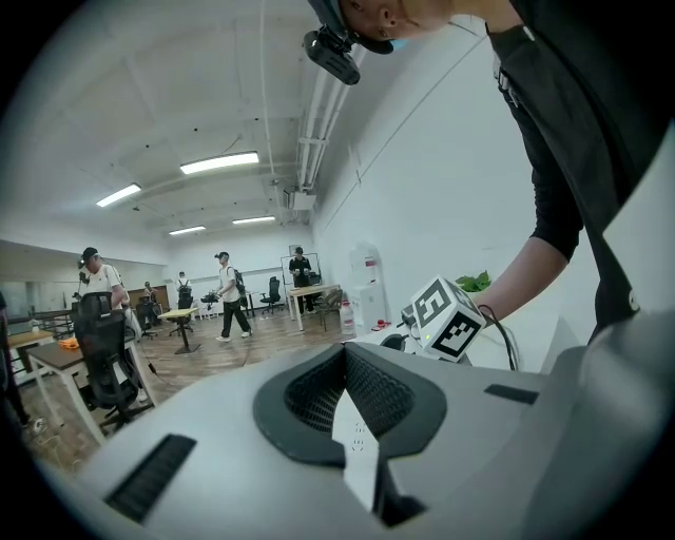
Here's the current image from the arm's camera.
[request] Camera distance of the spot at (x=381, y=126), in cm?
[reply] The camera is 126.0 cm from the spot at (x=381, y=126).
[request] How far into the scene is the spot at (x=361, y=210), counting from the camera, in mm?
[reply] About 1994 mm from the camera.
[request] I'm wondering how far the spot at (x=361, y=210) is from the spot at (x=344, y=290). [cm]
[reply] Approximately 169.5 cm.
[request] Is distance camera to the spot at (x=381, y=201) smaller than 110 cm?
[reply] no
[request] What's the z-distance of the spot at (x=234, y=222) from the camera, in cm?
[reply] The camera is 390.0 cm from the spot at (x=234, y=222).
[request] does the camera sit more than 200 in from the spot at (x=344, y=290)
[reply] no
